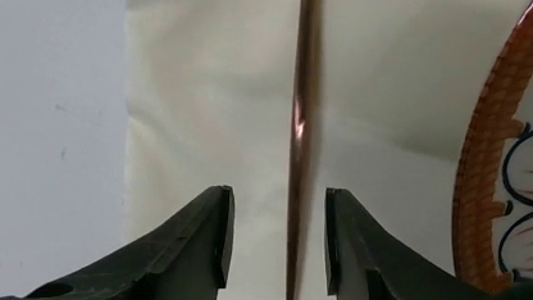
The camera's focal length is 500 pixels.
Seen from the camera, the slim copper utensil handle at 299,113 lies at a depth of 175 mm.
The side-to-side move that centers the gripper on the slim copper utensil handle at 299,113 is 6 mm to the right.
